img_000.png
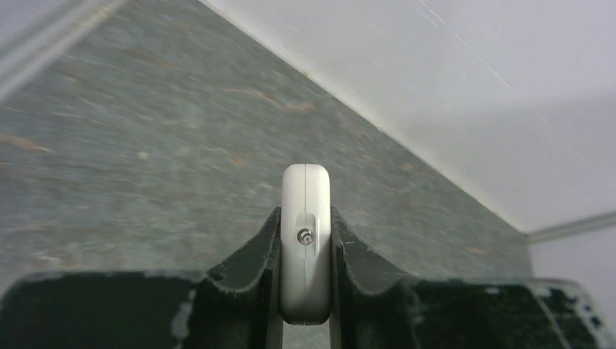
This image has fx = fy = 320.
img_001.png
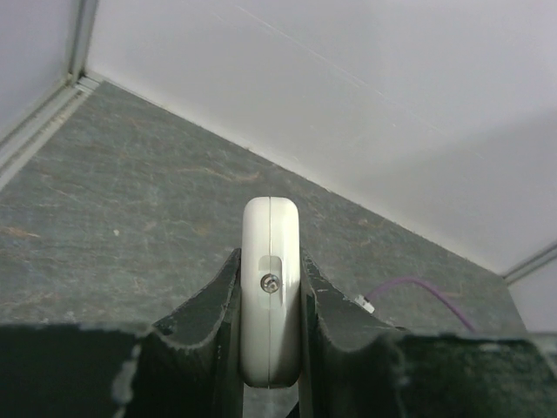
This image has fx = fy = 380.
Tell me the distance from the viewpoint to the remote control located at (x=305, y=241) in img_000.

10.4cm

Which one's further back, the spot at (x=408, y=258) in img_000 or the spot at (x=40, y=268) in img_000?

the spot at (x=408, y=258) in img_000

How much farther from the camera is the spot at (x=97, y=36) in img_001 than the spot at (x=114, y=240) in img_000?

34.3cm

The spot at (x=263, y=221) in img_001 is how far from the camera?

10.8cm

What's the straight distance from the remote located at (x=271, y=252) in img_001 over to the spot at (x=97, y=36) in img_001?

75.6cm

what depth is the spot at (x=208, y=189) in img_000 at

43.6cm

